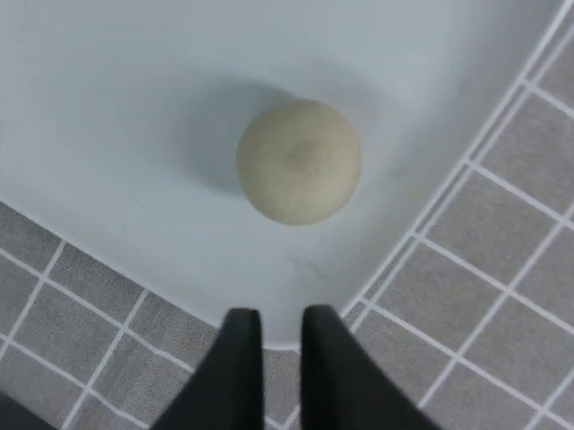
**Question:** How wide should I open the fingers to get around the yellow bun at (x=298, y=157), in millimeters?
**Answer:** 51 millimeters

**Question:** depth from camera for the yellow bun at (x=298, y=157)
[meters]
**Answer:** 0.239 meters

